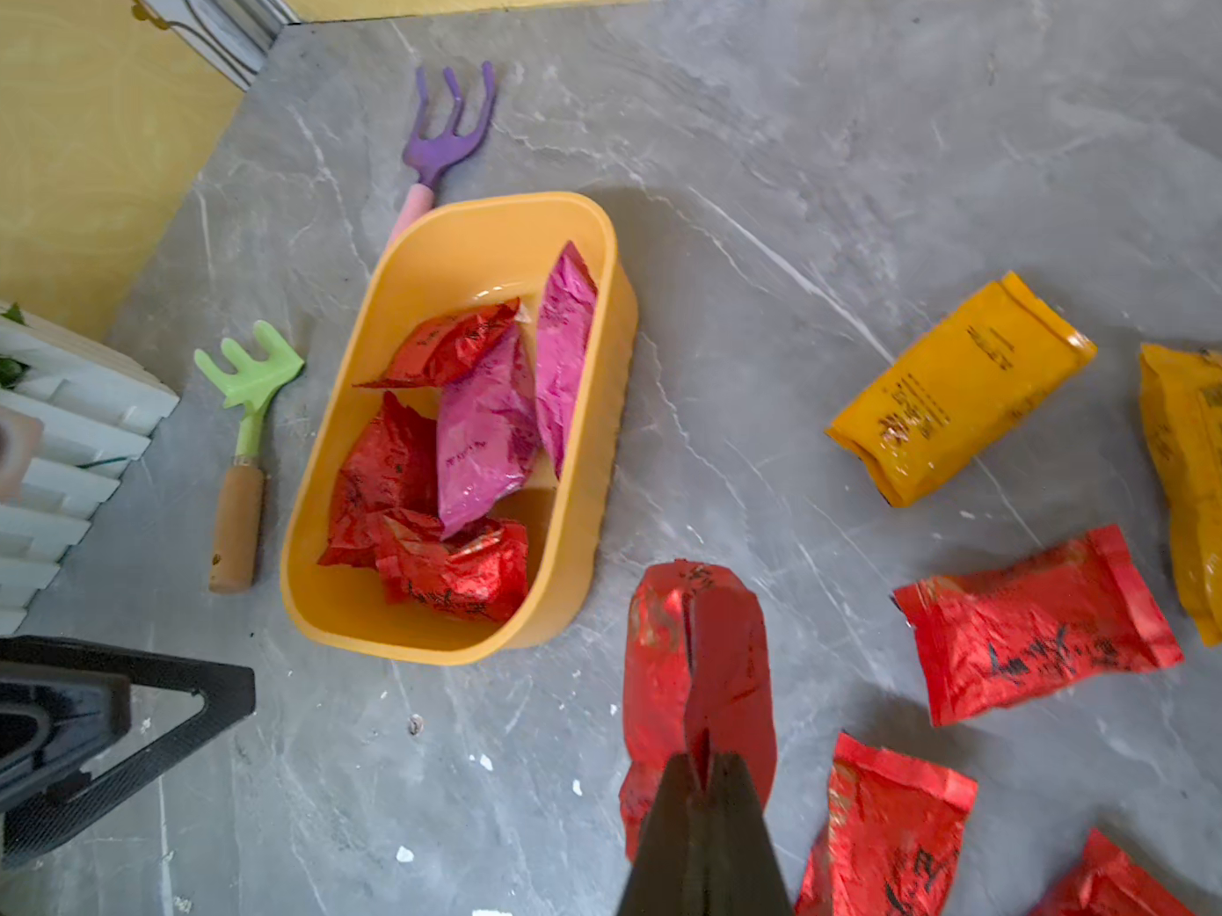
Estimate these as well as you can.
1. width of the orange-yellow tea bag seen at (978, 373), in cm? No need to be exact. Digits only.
6
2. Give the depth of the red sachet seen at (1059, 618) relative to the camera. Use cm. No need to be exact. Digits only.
23
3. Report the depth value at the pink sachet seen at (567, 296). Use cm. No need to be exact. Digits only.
33
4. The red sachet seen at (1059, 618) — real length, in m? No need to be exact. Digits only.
0.09
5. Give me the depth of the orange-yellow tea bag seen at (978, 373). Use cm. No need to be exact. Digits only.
27
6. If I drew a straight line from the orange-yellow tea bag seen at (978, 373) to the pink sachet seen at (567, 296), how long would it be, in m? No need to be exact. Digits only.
0.21
